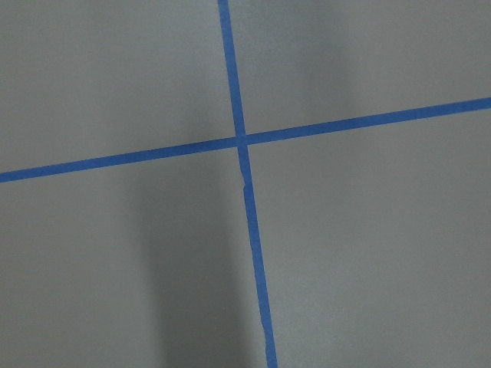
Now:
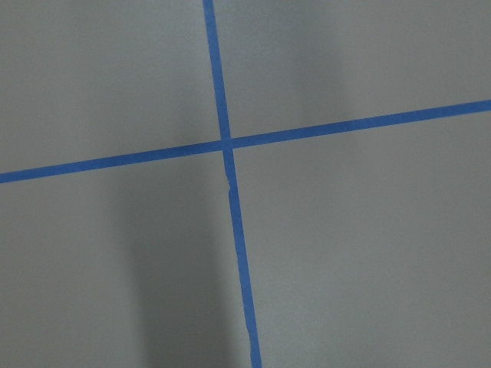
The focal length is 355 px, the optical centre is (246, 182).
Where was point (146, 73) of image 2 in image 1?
[162, 70]
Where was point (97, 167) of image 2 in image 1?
[114, 164]
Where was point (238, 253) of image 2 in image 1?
[253, 249]
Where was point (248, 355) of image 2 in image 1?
[263, 351]
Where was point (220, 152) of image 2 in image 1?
[235, 148]
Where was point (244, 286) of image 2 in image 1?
[259, 282]
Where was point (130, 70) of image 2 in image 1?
[145, 67]
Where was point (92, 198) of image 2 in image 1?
[109, 194]
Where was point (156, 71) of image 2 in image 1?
[172, 68]
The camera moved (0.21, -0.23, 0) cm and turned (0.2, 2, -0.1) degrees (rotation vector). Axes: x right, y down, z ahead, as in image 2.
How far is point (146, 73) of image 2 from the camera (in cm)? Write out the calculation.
Same point in image 1: (162, 70)
Lens distortion: small
With the camera's turn undone = (162, 70) rotated by (-0.2, -2, 0.1) degrees = (149, 70)
Parallax in x = 149 - 146 = 3 px, too small to triangulate
Depth by eye: about 35.1 cm
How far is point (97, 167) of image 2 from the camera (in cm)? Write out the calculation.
Same point in image 1: (114, 164)
Lens distortion: small
With the camera's turn undone = (114, 164) rotated by (-0.2, -2, 0.1) degrees = (100, 165)
Parallax in x = 100 - 97 = 3 px, too small to triangulate
Depth by eye: about 35.3 cm
